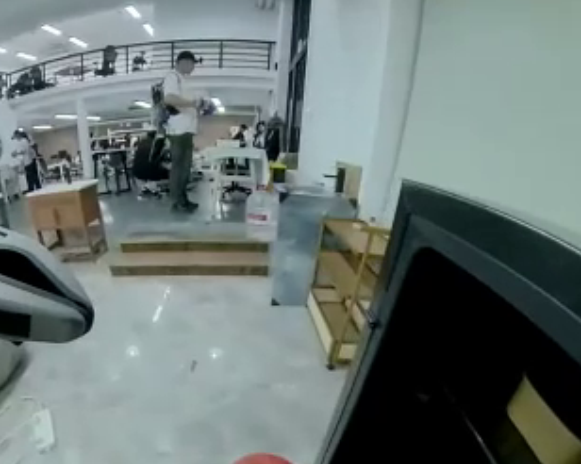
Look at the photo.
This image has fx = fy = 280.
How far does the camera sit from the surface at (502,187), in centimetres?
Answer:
approximately 108.8 cm
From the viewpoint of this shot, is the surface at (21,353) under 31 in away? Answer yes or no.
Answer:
no
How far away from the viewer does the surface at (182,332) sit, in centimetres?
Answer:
approximately 168.0 cm
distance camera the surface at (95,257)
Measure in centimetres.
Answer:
approximately 274.5 cm
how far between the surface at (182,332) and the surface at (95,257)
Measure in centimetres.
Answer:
approximately 181.8 cm
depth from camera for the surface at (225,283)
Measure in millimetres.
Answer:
approximately 2413 mm
